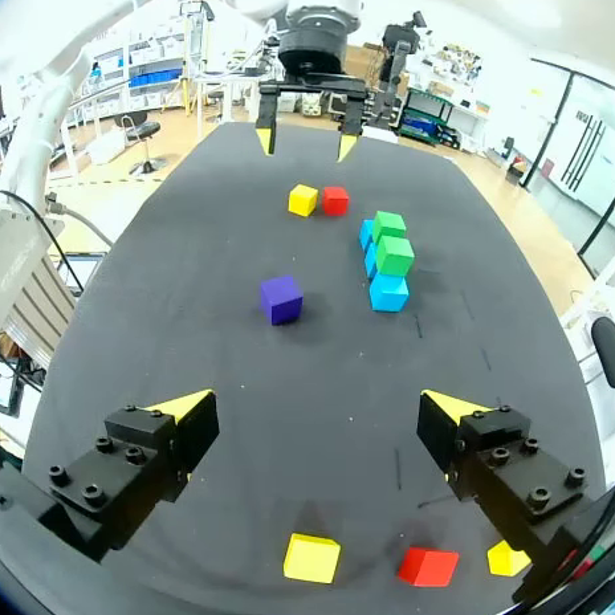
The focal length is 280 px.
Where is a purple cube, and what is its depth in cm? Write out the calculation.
Position in the image: (282, 296)
Edges: (280, 277), (283, 322)
Span in pixels = √((283 − 280)² + (322 − 277)²) = 45 px
True span ≈ 4.2 cm
Depth = focal length × true span / span in pixels = 280 × 4.2 / 45 = 26.1 cm
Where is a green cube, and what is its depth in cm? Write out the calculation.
Position in the image: (394, 253)
Edges: (395, 237), (395, 275)
Span in pixels = 275 − 237 = 38 px
True span ≈ 3.8 cm
Depth = focal length × true span / span in pixels = 280 × 3.8 / 38 = 28.0 cm
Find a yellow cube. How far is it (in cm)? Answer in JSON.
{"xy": [302, 196], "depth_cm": 36.0}
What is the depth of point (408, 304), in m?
0.309
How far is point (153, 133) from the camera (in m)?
1.595
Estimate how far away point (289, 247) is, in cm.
33.4
